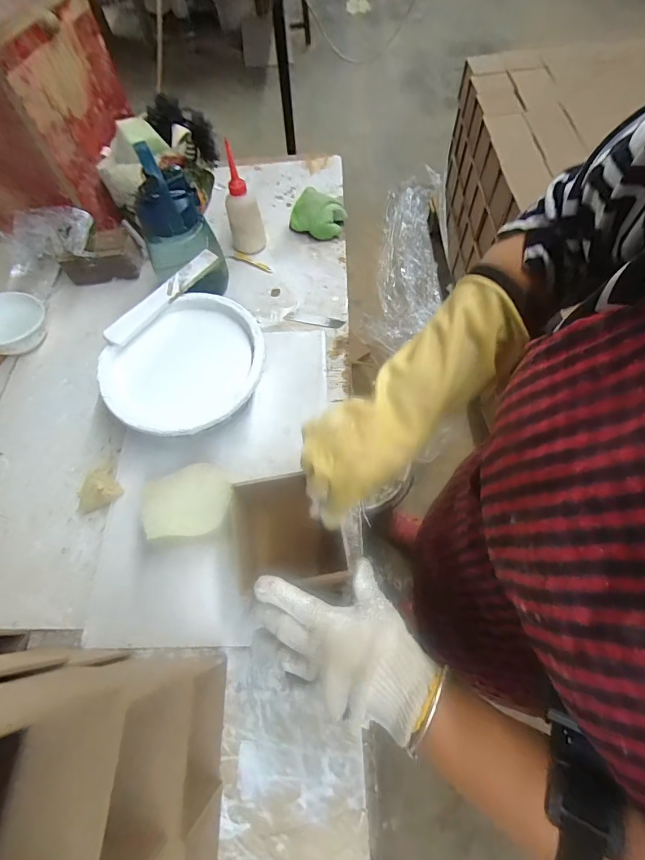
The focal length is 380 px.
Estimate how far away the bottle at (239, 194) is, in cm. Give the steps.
Edge pixels: (225, 138), (247, 255)
Actual span ≈ 20.7 cm
Span in the image = √((247 − 225)² + (255 − 138)²) = 119 px
Depth = focal length × actual span / span in the image = 380 × 20.7 / 119 = 66.1 cm
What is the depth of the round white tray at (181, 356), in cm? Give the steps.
Edge pixels: (97, 365), (263, 364)
Actual span ≈ 22.9 cm
Span in the image = √((263 − 97)² + (365 − 364)²) = 166 px
Depth = focal length × actual span / span in the image = 380 × 22.9 / 166 = 52.4 cm
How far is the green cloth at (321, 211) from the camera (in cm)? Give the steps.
Edge pixels: (292, 207), (343, 226)
Actual span ≈ 10.4 cm
Span in the image = √((343 − 292)² + (226 − 207)²) = 54 px
Depth = focal length × actual span / span in the image = 380 × 10.4 / 54 = 73.2 cm
